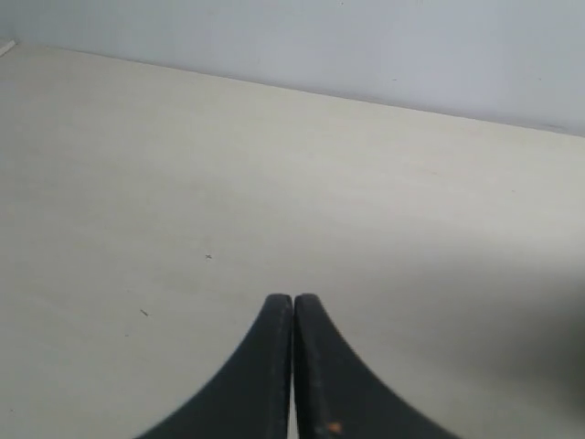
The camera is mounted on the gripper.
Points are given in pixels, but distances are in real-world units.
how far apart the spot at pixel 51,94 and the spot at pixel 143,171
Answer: About 13 inches
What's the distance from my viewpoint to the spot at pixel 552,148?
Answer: About 28 inches
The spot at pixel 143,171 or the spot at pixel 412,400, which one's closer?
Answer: The spot at pixel 412,400
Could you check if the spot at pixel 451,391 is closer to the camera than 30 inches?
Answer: Yes
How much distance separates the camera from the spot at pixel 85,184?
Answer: About 29 inches
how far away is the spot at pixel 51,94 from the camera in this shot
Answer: About 35 inches
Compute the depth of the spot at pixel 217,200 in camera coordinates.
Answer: About 27 inches
